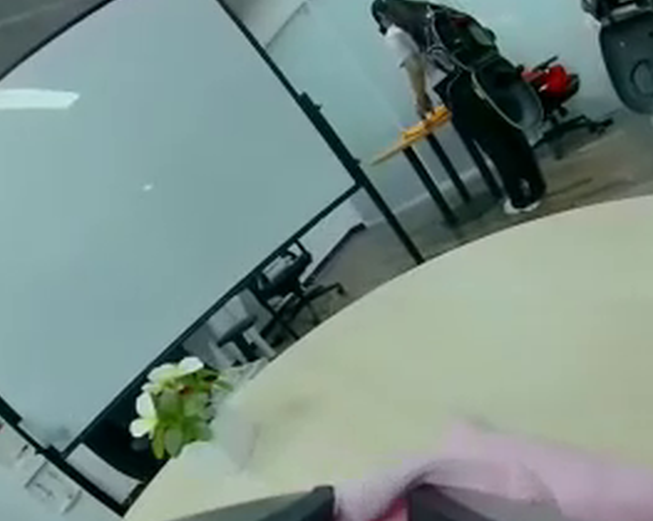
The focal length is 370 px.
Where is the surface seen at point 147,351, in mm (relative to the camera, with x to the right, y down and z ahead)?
(-482, 233, 946)

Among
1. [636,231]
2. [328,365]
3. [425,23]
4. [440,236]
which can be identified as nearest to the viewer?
[636,231]

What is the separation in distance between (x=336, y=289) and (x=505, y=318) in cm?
294.7

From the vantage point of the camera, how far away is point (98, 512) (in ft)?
6.595

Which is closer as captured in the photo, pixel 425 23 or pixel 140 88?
pixel 140 88

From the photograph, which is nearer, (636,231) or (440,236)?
(636,231)

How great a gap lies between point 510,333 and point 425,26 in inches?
89.21

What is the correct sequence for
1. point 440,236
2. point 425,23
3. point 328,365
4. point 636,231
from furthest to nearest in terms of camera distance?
point 440,236, point 425,23, point 328,365, point 636,231

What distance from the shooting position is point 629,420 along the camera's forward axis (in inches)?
6.20

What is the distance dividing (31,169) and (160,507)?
2.918ft

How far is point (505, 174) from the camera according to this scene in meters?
2.202

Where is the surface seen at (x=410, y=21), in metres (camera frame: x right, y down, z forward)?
(0.469, -1.430, 2.027)

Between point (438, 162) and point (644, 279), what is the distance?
3.292m

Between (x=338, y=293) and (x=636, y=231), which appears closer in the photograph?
(x=636, y=231)

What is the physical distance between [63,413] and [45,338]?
8.12 inches

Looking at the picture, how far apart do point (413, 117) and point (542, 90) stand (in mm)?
1331

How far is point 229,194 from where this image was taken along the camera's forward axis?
102.4 centimetres

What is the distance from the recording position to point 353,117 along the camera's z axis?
3.909 metres

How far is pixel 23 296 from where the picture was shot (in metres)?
0.845

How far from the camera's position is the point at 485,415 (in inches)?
9.50

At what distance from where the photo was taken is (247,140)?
40.95 inches

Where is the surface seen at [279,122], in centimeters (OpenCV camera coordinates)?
(-13.8, -39.9, 107.0)

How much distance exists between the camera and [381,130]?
12.477 feet
